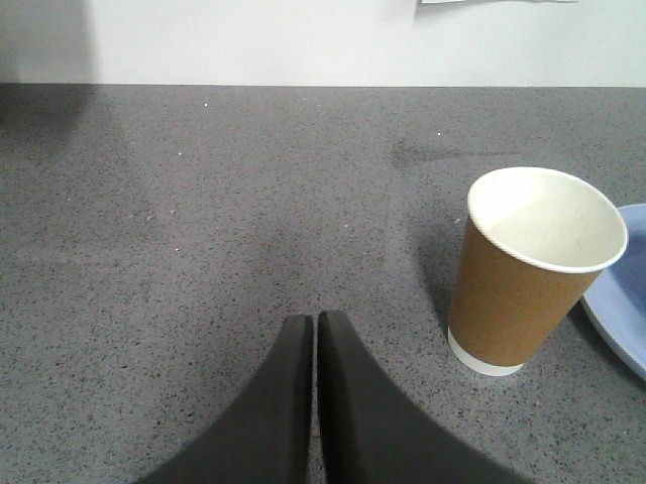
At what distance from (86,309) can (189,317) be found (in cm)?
8.2

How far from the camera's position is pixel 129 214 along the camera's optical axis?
475 mm

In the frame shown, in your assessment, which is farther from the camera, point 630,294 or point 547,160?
point 547,160

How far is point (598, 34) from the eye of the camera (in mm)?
625

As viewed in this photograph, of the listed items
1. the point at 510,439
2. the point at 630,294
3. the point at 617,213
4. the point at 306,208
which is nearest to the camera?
the point at 617,213

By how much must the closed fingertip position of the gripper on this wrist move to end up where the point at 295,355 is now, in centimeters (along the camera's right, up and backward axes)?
(-0.4, 0.5, 2.7)

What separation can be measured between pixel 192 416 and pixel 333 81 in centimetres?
47.0

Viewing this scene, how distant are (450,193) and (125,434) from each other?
363 mm

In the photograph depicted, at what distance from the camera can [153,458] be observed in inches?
12.19

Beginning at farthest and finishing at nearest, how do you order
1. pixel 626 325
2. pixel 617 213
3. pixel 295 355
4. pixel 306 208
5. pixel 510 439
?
pixel 306 208, pixel 626 325, pixel 510 439, pixel 617 213, pixel 295 355

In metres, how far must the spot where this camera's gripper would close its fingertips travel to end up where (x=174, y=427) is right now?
0.246

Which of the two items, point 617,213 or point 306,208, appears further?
point 306,208

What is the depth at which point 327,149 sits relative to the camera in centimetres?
56.3

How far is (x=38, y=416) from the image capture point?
0.327m

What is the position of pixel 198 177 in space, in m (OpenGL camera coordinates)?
(-0.120, 0.044, -0.520)

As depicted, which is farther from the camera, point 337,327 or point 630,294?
point 630,294

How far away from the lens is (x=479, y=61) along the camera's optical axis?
645 mm

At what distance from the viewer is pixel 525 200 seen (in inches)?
12.88

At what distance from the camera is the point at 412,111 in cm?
62.9

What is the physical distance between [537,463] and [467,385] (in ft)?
0.201

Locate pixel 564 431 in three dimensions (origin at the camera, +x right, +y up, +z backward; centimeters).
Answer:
(16.5, -13.9, -32.9)

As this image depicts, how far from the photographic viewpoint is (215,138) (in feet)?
1.886

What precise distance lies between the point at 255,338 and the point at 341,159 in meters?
0.247

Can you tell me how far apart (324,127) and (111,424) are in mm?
393

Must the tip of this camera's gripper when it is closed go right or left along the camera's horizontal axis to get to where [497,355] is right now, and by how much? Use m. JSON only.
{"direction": "right", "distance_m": 0.124}

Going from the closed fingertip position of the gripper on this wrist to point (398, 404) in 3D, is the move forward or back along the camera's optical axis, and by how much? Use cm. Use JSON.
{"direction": "back", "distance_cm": 4.3}

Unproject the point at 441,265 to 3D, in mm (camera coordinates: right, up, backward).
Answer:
(113, -40, -437)
